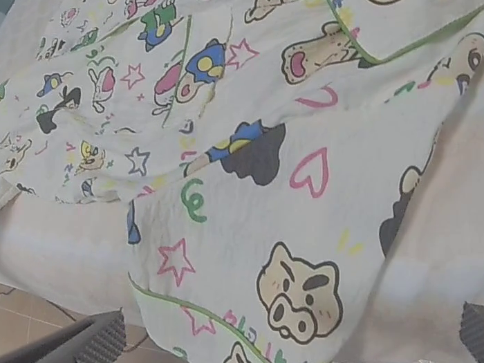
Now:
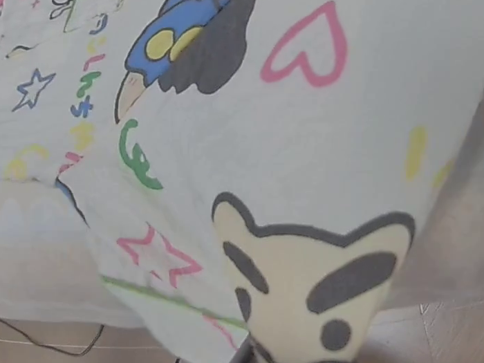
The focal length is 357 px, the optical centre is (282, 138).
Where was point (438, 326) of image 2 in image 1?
out of view
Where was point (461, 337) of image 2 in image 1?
out of view
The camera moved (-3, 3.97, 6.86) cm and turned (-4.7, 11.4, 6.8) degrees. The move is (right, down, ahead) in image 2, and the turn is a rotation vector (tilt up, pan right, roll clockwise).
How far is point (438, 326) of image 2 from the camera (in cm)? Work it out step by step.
Match in image 1: out of view, so can't triangulate
Estimated depth ≈ 41.3 cm
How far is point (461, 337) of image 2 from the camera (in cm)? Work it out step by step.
Match in image 1: out of view, so can't triangulate
Estimated depth ≈ 39.6 cm
